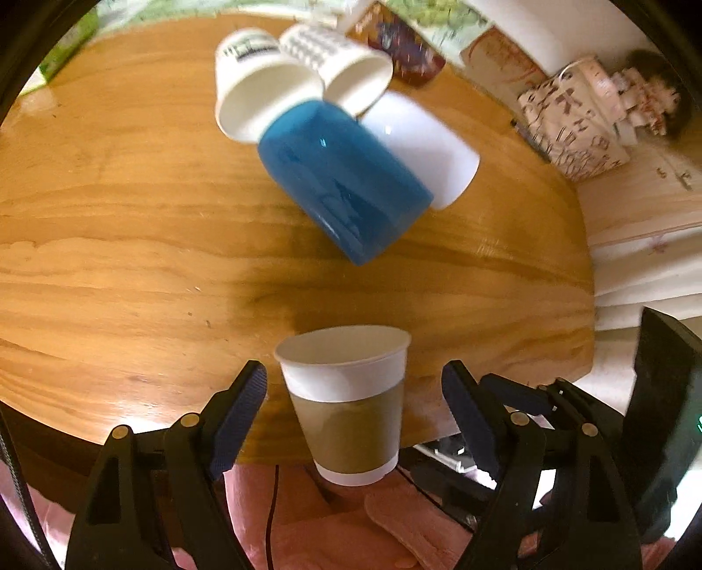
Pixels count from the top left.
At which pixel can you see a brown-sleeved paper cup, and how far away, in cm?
(347, 404), 10.0cm
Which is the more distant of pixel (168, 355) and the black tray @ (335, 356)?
Not in the image
